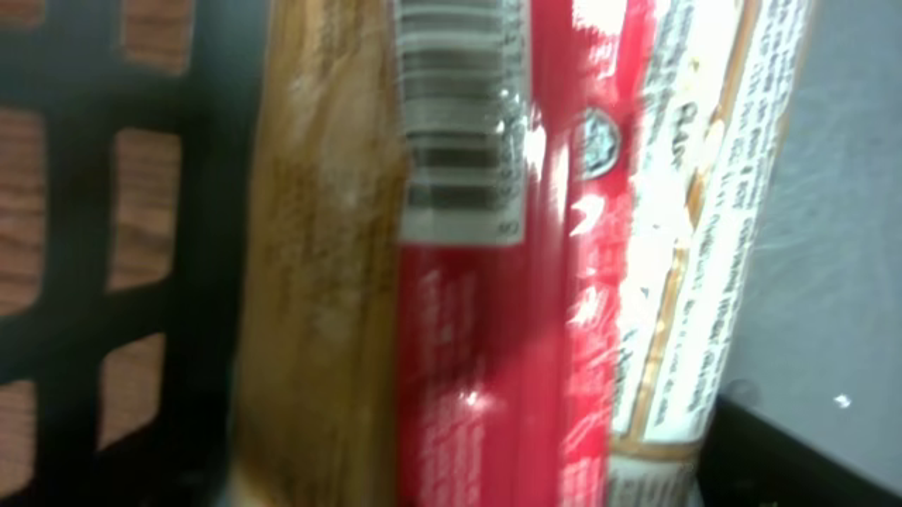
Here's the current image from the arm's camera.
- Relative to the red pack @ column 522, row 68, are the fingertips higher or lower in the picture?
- In the picture, the fingertips appear lower than the red pack @ column 522, row 68.
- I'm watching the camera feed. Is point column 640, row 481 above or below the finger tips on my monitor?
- Point column 640, row 481 appears below the finger tips in the photo.
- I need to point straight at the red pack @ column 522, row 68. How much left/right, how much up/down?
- Correction is 0.8 cm right and 6.9 cm up.
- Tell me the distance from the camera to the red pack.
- It's roughly 4.9 cm from the lens.
